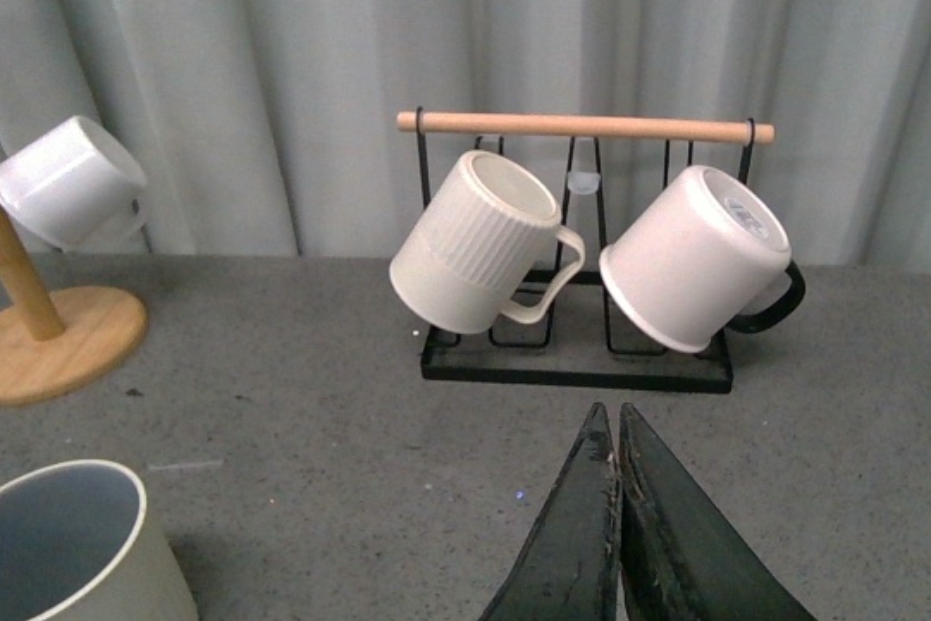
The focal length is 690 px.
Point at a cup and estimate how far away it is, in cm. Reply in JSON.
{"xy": [491, 224], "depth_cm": 40.8}
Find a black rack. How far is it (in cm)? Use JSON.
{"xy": [513, 353], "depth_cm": 51.9}
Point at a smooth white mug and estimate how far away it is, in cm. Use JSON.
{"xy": [74, 181], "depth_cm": 44.8}
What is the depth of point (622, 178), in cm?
50.8
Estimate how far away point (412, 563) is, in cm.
37.3
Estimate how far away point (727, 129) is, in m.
0.445
